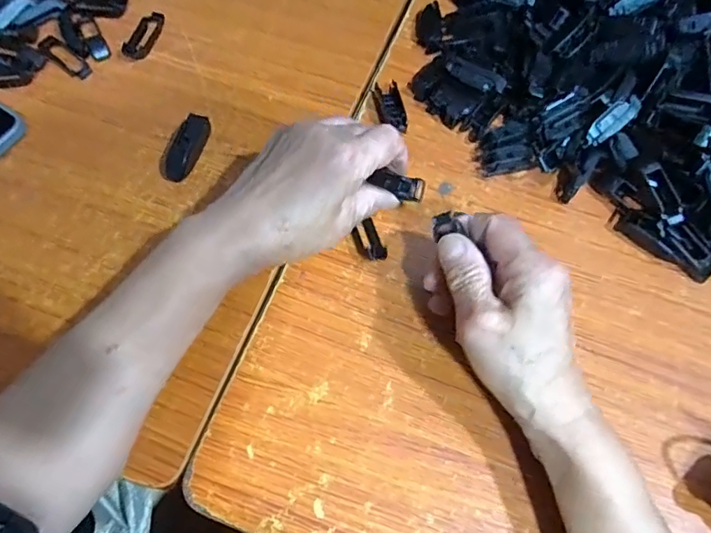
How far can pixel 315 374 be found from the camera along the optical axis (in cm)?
33.0

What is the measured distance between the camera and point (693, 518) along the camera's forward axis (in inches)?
12.02

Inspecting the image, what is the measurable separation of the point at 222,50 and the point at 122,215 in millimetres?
181

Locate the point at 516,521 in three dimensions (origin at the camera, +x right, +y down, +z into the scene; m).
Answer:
(0.095, 0.150, 0.299)

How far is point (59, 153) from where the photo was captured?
0.410 meters

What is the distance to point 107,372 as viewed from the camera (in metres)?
0.273

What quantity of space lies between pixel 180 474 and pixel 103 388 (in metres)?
0.073

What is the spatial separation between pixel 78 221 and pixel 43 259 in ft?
0.119

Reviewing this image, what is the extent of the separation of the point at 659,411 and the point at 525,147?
20.8cm

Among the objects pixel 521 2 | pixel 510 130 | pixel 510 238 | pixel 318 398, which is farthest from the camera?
pixel 521 2

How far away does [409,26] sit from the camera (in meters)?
0.464

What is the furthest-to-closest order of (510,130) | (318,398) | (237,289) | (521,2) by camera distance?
(521,2) → (510,130) → (237,289) → (318,398)

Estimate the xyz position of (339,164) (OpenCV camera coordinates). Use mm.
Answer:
(-9, -59, 294)

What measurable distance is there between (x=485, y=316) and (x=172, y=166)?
261 mm

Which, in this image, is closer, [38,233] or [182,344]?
[182,344]

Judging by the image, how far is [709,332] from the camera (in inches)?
13.97

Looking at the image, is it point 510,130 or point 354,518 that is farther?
point 510,130

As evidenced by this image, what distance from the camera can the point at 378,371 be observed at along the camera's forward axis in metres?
0.332

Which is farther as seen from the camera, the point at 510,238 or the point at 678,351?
the point at 678,351

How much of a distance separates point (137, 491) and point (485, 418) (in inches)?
12.69

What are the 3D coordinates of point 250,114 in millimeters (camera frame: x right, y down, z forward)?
(-87, -126, 423)

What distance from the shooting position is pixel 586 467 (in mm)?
258

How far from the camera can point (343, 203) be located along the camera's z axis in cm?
31.5
